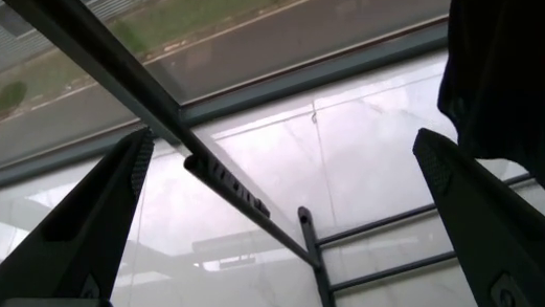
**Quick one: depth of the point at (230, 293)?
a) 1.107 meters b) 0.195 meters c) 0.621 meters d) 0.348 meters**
a)

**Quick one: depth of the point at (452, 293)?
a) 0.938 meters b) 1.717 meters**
a)

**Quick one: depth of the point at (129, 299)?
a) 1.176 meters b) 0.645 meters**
a)

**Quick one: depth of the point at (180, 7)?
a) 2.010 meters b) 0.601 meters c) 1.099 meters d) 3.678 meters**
c)

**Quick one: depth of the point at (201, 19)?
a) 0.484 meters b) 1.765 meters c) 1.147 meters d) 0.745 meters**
c)

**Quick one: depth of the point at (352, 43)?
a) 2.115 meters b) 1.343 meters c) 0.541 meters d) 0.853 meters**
b)

